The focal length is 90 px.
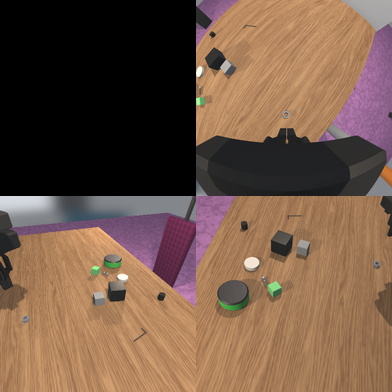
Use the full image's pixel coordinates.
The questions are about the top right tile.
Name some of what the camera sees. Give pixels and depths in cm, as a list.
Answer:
- hex key (249, 25): 25.4 cm
- block (200, 101): 22.8 cm
- nut (284, 116): 27.0 cm
- cube (227, 67): 22.6 cm
- cap (200, 71): 23.3 cm

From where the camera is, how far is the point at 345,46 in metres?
0.29

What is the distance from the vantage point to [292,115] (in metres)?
0.28

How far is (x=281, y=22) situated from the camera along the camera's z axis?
265mm

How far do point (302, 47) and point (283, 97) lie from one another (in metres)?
0.17

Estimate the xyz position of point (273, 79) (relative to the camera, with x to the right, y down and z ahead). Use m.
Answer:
(-0.061, -0.054, 0.272)

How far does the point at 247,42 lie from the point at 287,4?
0.838 ft

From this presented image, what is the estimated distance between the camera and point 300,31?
0.27 m

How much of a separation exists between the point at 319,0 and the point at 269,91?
1.635 feet

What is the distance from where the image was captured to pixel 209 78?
251 millimetres

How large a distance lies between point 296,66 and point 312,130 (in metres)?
0.20

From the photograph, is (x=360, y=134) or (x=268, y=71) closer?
(x=268, y=71)

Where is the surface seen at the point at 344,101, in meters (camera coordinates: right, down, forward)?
(0.173, 0.010, 0.292)

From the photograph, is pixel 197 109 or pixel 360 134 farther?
pixel 360 134

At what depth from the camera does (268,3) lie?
25.4 cm

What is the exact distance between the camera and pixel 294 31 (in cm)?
27.0

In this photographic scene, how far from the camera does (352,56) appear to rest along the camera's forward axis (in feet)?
0.95
